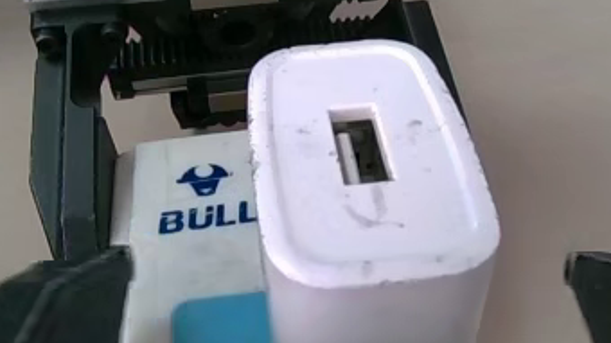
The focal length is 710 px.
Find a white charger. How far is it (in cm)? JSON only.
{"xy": [380, 230], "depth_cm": 7.8}
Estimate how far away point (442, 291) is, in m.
0.075
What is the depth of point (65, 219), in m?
0.134
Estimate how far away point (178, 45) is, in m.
0.170
